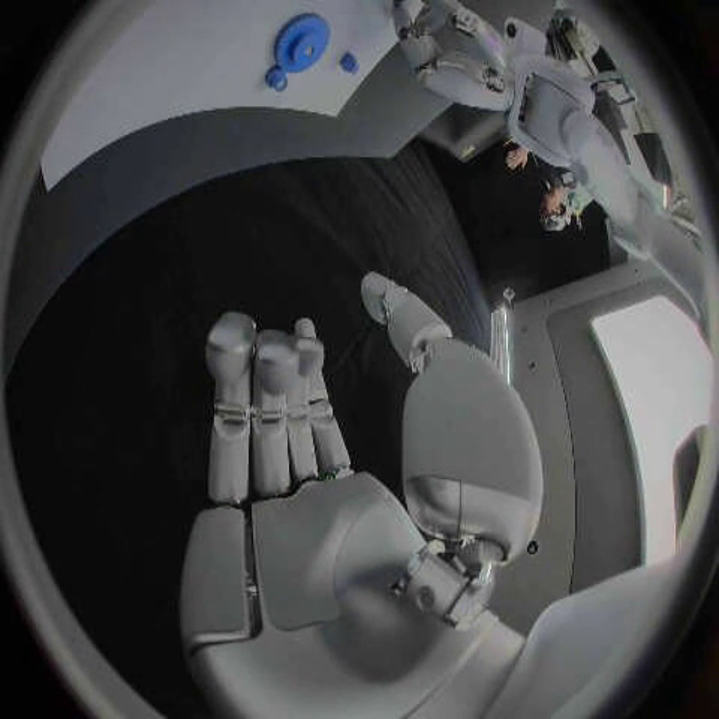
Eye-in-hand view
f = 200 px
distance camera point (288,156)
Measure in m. Roughly 0.29 metres
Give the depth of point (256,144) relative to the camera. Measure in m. Roughly 0.21 metres
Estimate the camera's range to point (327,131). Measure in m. Roughly 0.29 metres
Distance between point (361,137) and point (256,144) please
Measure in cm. Roughly 29 centimetres
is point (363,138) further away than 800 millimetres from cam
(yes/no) No
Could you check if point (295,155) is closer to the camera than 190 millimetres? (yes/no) No
